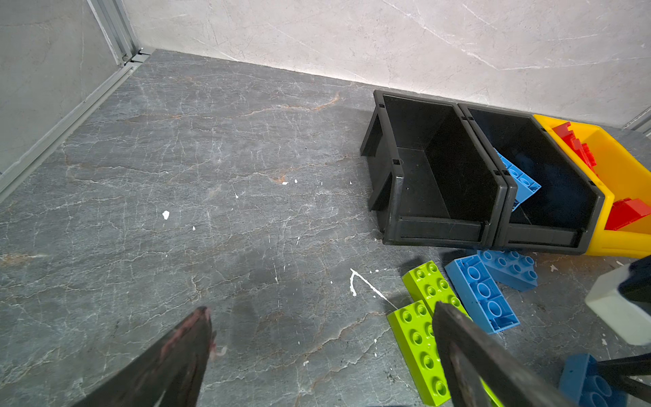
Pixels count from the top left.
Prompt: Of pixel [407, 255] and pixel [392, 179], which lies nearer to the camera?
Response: pixel [392, 179]

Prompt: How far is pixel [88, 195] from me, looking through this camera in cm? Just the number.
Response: 24.0

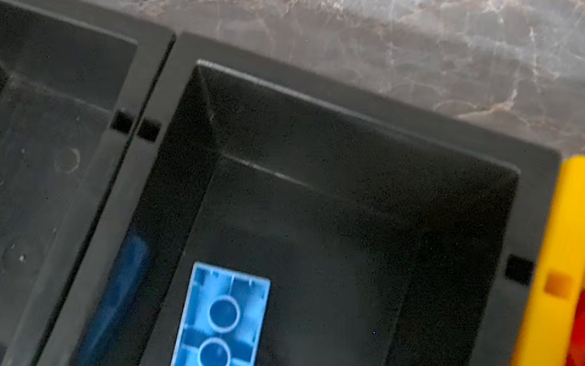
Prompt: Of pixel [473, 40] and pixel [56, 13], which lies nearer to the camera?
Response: pixel [56, 13]

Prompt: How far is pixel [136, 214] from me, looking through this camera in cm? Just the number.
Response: 12.9

